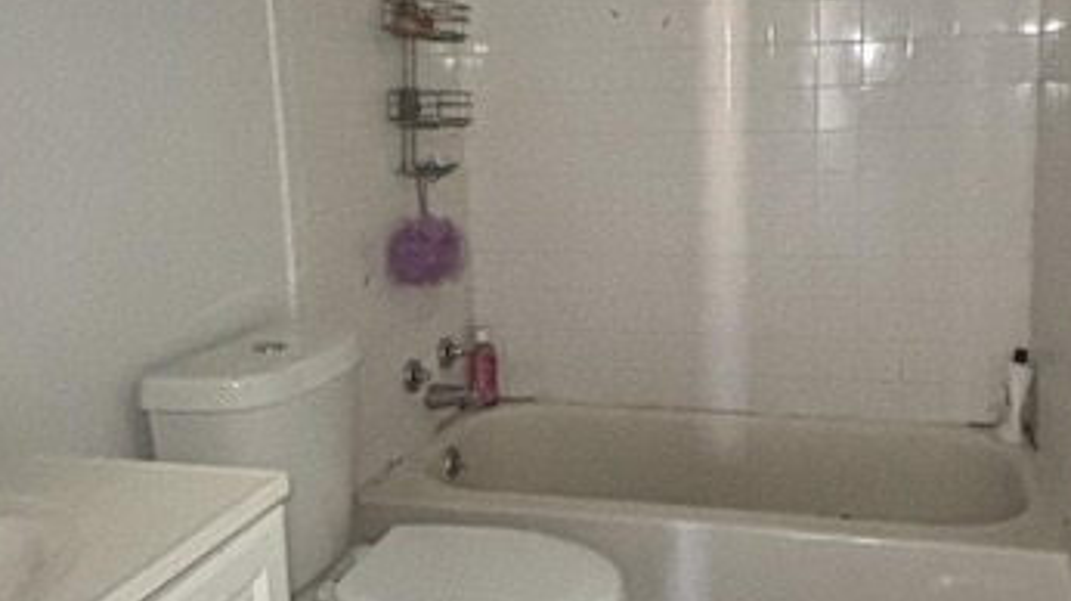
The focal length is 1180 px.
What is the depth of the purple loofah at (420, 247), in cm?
281.6
